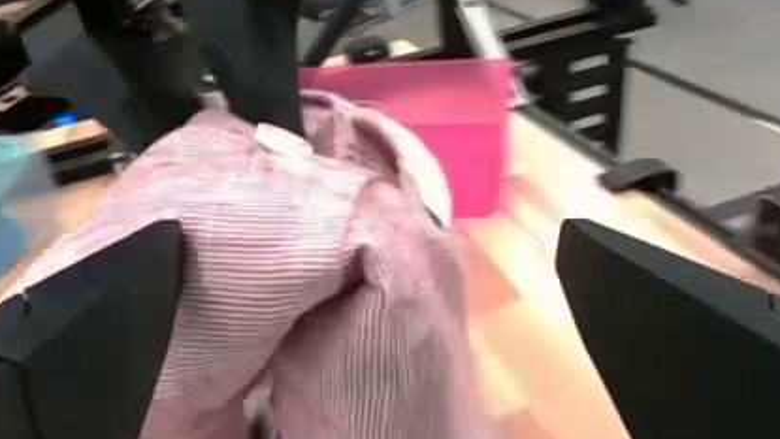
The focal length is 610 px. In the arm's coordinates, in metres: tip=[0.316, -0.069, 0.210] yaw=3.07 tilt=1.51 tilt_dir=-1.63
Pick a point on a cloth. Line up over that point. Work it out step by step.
Cloth: pixel (328, 325)
Going straight down, the gripper lands at: (383, 276)
Offset right in the picture ≈ -0.012 m
Offset up in the picture ≈ 0.002 m
Picture right, in the arm's axes = (cos(yaw), sin(yaw)) = (cos(3.07), sin(3.07)) = (-0.997, 0.072)
Picture up, in the arm's axes = (-sin(yaw), cos(yaw)) = (-0.072, -0.997)
Move = offset right * picture right + offset up * picture up = -0.012 * (-0.997, 0.072) + 0.002 * (-0.072, -0.997) = (0.012, -0.003) m
New position = tip + move = (0.316, -0.069) + (0.012, -0.003) = (0.328, -0.072) m
Distance to move = sqrt(0.012^2 + (-0.003)^2) = 0.012 m
Lined up already (within 0.02 m)? 0.012 < 0.02, so yes
